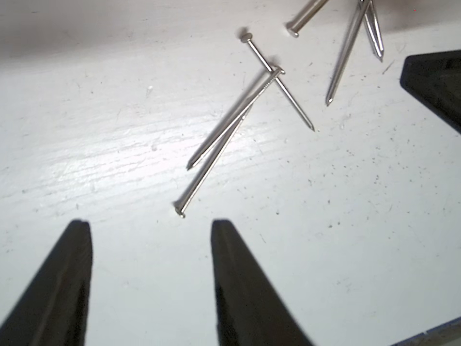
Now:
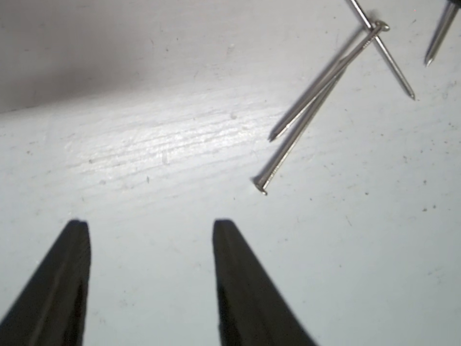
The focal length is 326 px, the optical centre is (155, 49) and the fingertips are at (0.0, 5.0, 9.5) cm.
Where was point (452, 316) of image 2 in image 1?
[361, 320]
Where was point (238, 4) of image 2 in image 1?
[155, 52]
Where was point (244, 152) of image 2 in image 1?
[164, 180]
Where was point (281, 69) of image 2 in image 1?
[195, 107]
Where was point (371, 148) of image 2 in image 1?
[279, 173]
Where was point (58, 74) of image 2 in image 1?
out of view
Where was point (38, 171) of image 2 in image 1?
out of view
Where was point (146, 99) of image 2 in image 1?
[74, 135]
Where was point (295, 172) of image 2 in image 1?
[211, 196]
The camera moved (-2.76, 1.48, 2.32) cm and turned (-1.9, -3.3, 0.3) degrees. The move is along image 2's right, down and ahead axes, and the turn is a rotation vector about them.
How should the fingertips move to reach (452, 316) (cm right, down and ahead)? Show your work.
Same point in image 1: (361, 320)
Lens distortion: small
Corrected for the turn = (361, 320) rotated by (1.9, 3.3, -0.3) degrees = (384, 311)
Disparity in x = 384 − 452 = -68 px
Pixels from centre = 384 − 155 = 229 px
Depth = (focal length × move right − pixels from centre × move ahead) / disparity = (326 × (-2.76) − 229 × 2.32) / (-68) = (-899.76 − 531.28) / (-68) = -1431.04 / (-68) = 21.0 cm
Right of the camera ≈ 19.2 cm
Down from the camera ≈ 16.1 cm
From the fingertips = (right, down, depth) − fingertips = (19.2, 16.1, 21.0) − (0.0, 5.0, 9.5) = (19.2, 11.1, 11.5) cm
Between the fingers? no
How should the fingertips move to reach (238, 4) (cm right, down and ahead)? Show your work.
Same point in image 1: (155, 52)
Lens distortion: small
Corrected for the turn = (155, 52) rotated by (1.9, 3.3, -0.3) degrees = (174, 41)
Disparity in x = 174 − 238 = -64 px
Pixels from centre = 174 − 155 = 19 px
Depth = (focal length × move right − pixels from centre × move ahead) / disparity = (326 × (-2.76) − 19 × 2.32) / (-64) = (-899.76 − 44.08) / (-64) = -943.84 / (-64) = 14.7 cm
Right of the camera = (x − centre x) × depth / focal length = (238 − 155) × 14.7 / 326 = 3.7 cm
Down from the camera = (y − centre y) × depth / focal length = (4 − 49) × 14.7 / 326 = -2.0 cm
From the fingertips = (right, down, depth) − fingertips = (3.7, -2.0, 14.7) − (0.0, 5.0, 9.5) = (3.7, -7.0, 5.2) cm
Between the fingers? no
